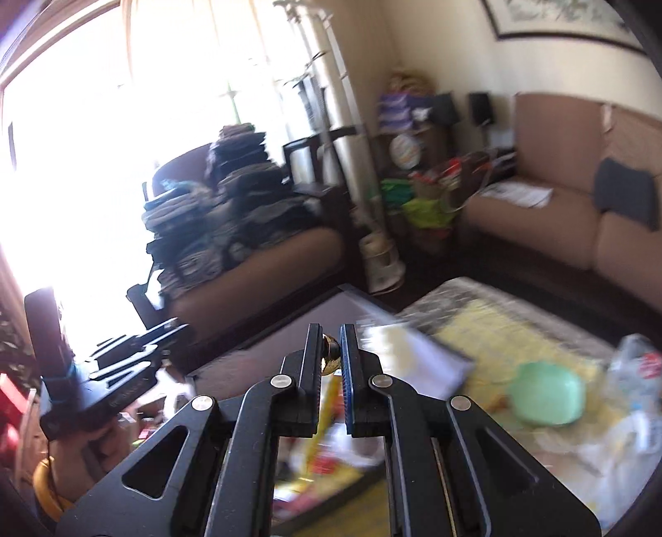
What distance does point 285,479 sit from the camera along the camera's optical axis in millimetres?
214

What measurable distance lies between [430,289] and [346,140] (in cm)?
108.3

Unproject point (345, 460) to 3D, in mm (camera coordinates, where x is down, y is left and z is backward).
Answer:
(216, -19, -224)

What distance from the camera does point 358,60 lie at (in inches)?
54.43

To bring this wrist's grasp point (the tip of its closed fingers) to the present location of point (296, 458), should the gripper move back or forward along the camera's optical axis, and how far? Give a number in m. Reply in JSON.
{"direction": "forward", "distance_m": 0.106}

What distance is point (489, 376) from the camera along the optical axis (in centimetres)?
33.3

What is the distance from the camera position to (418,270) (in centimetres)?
133.7

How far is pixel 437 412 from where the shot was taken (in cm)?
6.2

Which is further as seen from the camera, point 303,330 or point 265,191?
point 265,191

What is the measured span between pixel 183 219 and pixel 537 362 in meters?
1.048

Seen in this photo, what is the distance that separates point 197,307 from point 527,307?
0.928 m

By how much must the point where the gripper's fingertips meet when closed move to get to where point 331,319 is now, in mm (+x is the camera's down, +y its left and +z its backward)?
(63, -4, -346)

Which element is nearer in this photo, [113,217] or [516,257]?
[516,257]

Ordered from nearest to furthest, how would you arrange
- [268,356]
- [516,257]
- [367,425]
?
1. [367,425]
2. [268,356]
3. [516,257]

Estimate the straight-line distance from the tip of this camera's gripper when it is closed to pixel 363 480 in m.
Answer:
0.222

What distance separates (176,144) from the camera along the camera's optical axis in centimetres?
114.8

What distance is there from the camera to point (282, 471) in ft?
0.734

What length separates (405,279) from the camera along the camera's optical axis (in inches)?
51.34

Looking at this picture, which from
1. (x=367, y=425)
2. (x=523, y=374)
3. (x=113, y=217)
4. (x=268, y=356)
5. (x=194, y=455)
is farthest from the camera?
(x=113, y=217)

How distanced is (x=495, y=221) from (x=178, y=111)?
169.8 cm

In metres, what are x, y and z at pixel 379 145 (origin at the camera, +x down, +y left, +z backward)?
(-0.893, -0.376, -1.710)

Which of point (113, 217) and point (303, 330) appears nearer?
point (303, 330)

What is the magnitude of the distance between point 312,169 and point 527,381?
112.7 cm

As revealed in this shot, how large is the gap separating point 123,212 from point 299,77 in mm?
1248

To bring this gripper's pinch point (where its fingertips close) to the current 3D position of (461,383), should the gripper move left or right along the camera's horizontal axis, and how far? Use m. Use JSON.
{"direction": "right", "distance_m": 0.156}

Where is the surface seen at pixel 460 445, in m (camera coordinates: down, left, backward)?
(0.045, -0.033, -0.046)

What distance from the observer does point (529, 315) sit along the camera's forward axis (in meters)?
0.401
